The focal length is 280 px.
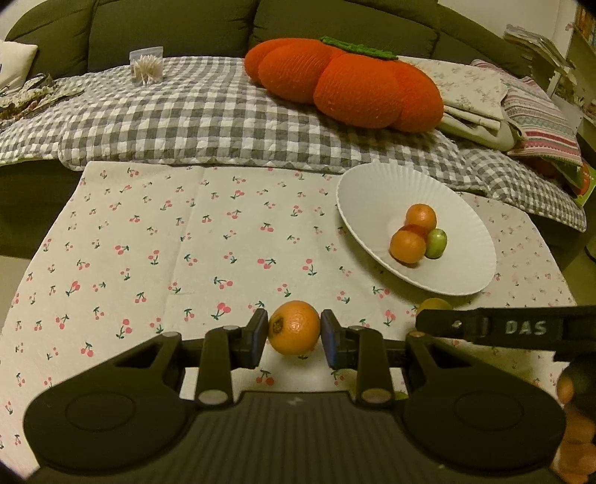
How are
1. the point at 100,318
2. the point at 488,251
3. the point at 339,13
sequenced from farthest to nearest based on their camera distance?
the point at 339,13 > the point at 488,251 > the point at 100,318

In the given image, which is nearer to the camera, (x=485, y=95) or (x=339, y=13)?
(x=485, y=95)

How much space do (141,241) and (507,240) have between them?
535 mm

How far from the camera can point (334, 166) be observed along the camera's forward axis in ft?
1.233

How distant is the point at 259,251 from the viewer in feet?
0.915

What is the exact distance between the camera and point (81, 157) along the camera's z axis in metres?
0.314

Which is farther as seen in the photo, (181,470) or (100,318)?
(100,318)

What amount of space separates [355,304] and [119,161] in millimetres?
374

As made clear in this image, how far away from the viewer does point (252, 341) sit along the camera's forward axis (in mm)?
109

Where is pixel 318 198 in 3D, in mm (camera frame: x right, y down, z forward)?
(31, -66, 347)

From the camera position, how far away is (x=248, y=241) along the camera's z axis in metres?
0.285

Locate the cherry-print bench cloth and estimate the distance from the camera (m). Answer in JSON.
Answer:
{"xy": [167, 242], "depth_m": 0.267}

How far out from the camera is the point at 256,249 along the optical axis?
28.0 centimetres

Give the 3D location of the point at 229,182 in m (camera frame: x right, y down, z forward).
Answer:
(-0.085, -0.088, 0.347)

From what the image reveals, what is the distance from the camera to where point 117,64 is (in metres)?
0.610

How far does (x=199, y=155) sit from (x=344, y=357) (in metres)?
0.332

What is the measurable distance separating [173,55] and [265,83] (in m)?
0.536

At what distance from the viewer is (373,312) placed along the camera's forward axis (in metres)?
0.249
